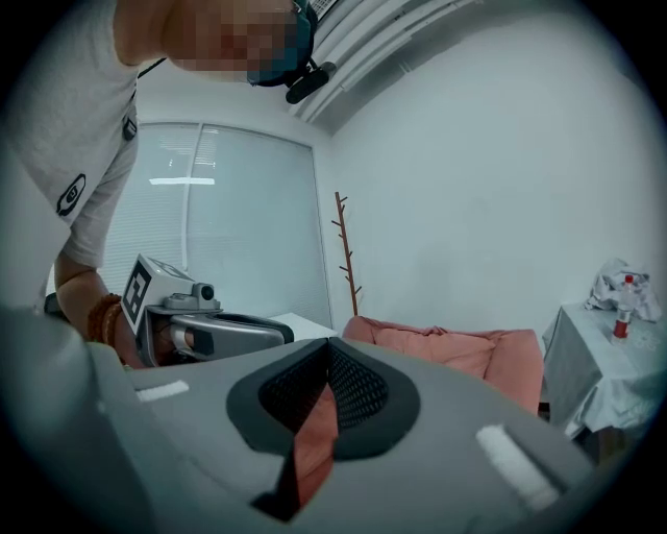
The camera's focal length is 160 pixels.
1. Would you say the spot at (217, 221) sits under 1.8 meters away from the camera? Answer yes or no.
yes
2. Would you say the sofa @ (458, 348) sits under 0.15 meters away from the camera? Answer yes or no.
no
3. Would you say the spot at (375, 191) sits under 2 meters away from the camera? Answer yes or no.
yes
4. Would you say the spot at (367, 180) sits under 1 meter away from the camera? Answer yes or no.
no
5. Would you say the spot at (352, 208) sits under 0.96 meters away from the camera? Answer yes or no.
no
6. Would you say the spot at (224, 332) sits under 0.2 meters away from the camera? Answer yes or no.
yes
